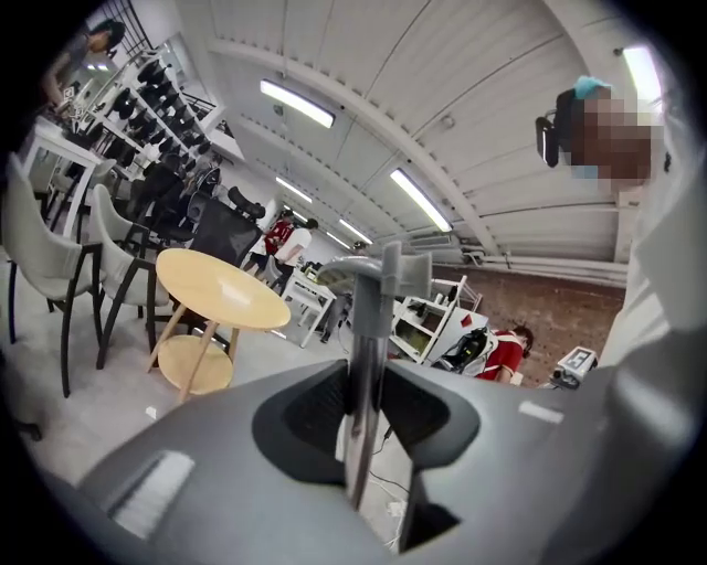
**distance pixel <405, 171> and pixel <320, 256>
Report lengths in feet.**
11.0 feet.

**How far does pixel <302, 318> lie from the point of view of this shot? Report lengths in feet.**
8.7 feet.

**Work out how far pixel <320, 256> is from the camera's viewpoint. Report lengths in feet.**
16.0 feet.

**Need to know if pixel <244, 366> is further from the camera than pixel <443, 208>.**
No.

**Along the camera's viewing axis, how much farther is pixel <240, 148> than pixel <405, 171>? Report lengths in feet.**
3.8 feet.

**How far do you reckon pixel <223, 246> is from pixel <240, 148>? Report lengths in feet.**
15.2 feet.

